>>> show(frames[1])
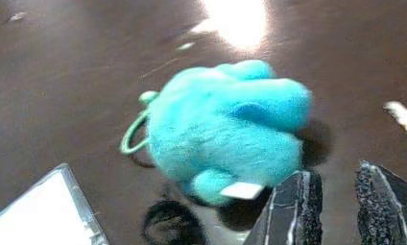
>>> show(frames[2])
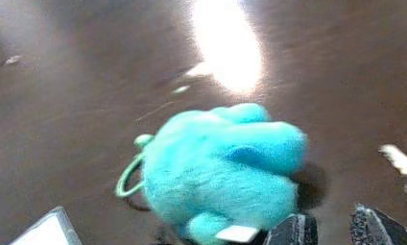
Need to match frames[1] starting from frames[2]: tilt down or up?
down
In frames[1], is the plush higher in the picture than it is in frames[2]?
yes
